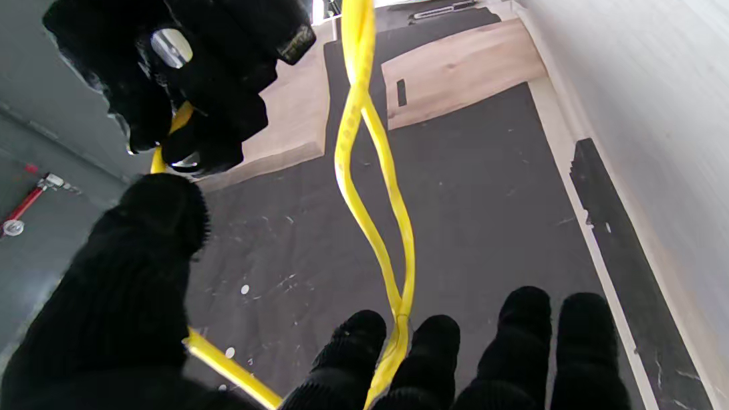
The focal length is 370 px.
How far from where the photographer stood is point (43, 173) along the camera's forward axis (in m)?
1.820

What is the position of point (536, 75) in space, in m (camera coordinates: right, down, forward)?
(0.322, -0.240, 0.678)

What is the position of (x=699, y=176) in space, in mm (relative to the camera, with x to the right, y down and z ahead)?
(277, -23, 291)

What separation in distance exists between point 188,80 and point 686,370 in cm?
53.4

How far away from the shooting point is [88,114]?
192.8 cm

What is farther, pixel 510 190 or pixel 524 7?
pixel 524 7

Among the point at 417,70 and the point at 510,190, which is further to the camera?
the point at 417,70

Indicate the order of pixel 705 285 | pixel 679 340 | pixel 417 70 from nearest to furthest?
pixel 705 285, pixel 679 340, pixel 417 70

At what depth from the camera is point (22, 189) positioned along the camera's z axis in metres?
1.761

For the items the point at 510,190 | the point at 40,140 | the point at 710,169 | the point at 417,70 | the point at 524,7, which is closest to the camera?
the point at 710,169

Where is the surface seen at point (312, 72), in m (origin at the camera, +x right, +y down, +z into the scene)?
(-0.123, -0.315, 0.880)

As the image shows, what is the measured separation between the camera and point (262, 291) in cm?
66.3

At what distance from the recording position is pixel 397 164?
688mm

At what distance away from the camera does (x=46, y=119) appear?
70.71 inches

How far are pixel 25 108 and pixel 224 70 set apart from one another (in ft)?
7.328

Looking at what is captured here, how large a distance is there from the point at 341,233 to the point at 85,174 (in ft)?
6.425

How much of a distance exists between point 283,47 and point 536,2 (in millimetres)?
588

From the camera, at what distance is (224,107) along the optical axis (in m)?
0.153

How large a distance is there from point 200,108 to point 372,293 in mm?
475

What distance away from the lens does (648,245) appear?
42.8 cm

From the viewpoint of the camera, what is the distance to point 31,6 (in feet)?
5.554

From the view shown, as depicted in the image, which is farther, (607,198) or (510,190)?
(510,190)

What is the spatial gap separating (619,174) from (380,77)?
51.3 centimetres
